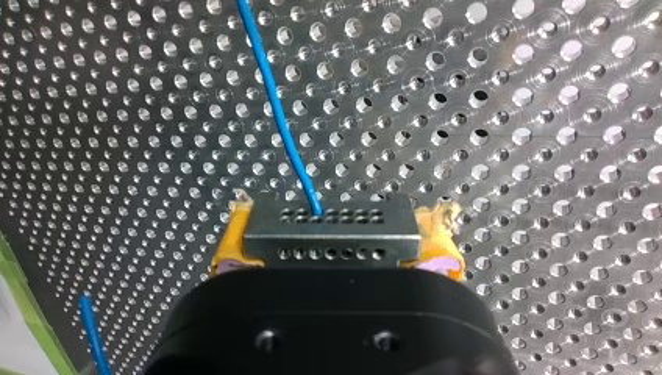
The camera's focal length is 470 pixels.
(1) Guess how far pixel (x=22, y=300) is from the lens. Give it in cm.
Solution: 53.8 cm
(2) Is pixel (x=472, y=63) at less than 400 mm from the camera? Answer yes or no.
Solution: Yes
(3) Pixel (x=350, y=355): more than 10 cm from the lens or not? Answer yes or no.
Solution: No
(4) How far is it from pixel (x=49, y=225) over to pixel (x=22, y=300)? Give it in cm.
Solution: 16.4 cm
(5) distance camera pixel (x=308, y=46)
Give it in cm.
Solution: 25.4 cm
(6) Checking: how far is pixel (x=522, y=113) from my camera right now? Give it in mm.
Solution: 229 mm
